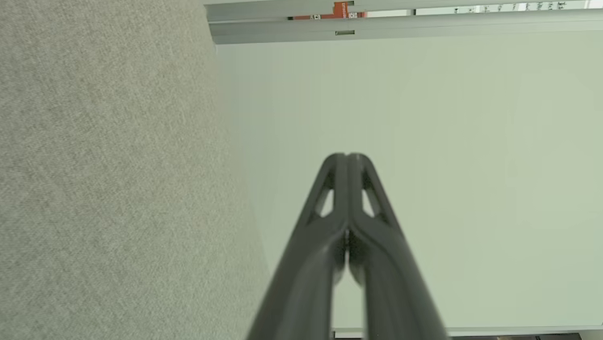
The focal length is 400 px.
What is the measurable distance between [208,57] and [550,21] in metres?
0.603

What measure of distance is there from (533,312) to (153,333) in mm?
1200

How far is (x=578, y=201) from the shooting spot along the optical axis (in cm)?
86.1

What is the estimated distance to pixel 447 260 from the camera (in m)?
1.020

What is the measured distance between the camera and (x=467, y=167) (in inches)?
32.94

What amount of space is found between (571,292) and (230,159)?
1.117m

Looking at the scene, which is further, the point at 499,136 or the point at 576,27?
the point at 499,136

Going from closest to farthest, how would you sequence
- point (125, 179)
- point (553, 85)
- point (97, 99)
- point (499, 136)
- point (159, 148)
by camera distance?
1. point (97, 99)
2. point (125, 179)
3. point (159, 148)
4. point (553, 85)
5. point (499, 136)

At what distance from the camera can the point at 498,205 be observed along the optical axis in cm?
89.0

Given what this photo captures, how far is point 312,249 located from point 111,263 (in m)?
0.194

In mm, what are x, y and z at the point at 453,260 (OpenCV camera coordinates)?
(396, 236, 1018)

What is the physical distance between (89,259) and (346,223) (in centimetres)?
18.4

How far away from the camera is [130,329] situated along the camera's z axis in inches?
9.87

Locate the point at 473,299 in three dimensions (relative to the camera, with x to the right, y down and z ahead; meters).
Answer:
(0.491, 0.372, 1.112)

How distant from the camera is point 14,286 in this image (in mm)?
174

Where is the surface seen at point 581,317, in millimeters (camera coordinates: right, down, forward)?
(842, 448, 1133)

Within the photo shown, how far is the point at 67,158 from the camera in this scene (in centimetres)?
20.0

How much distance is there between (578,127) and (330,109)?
0.506 meters

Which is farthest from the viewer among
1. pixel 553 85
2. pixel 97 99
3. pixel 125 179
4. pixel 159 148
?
pixel 553 85

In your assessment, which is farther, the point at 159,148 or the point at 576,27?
the point at 576,27

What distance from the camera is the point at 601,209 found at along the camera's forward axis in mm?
870

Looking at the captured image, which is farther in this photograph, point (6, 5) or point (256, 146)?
point (256, 146)

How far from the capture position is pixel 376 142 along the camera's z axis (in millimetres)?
824
